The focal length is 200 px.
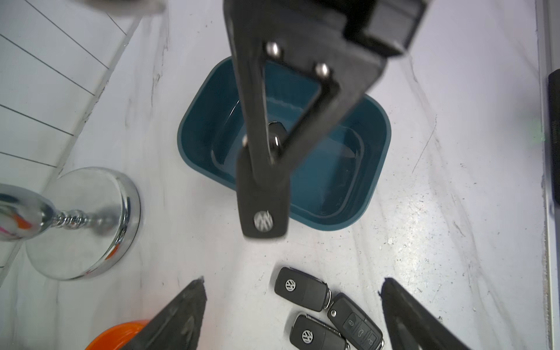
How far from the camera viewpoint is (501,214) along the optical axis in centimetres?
25.6

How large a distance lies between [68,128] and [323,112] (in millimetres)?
441

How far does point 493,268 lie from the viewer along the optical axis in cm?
24.2

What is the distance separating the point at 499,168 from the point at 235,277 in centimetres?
38.3

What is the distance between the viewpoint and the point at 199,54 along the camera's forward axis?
33.9 centimetres

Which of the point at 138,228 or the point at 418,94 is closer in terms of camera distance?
the point at 138,228

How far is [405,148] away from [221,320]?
32.9 centimetres

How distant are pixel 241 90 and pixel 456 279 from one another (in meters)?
0.317

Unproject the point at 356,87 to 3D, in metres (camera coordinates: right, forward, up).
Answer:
(0.030, 0.086, 0.036)

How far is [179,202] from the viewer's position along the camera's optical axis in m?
0.282

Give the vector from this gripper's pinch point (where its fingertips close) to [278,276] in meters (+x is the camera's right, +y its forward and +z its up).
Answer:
(-0.012, 0.143, -0.065)

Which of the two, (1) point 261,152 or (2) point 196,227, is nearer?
(1) point 261,152

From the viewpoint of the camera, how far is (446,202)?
263 mm

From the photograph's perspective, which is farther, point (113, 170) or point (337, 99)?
point (113, 170)

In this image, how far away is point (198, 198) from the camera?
28.2cm

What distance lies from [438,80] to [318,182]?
24.3cm

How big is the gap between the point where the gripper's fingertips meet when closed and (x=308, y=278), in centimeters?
15.7

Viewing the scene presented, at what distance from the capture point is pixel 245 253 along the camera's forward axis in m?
0.261

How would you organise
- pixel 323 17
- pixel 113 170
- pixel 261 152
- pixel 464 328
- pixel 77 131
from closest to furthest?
pixel 323 17, pixel 261 152, pixel 464 328, pixel 113 170, pixel 77 131

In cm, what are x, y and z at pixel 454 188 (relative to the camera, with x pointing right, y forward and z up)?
(22.7, 26.7, -1.7)

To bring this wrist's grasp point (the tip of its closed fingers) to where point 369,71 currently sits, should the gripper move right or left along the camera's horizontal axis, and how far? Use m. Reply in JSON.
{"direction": "right", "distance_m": 0.034}

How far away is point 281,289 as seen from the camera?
0.235 meters

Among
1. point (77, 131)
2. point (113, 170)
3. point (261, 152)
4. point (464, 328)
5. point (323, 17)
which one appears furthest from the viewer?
point (77, 131)

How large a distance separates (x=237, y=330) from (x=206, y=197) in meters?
0.163

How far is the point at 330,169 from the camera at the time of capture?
278mm

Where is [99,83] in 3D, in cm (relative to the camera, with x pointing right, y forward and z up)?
(-32.5, 33.7, 14.8)

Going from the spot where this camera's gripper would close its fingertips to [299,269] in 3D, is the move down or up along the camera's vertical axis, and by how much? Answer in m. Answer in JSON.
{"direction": "down", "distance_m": 0.063}
